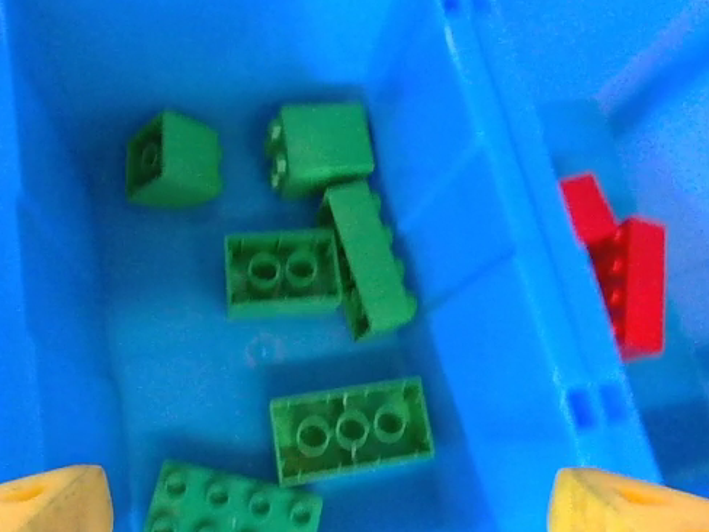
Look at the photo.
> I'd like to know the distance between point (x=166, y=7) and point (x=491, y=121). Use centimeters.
around 11.6 centimeters
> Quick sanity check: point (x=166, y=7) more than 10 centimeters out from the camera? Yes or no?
yes
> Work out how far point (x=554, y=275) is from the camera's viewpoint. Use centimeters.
around 17.0 centimeters
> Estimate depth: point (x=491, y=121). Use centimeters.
around 18.1 centimeters
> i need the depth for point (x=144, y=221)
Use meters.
around 0.255 meters
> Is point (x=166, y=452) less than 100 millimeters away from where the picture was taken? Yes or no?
no
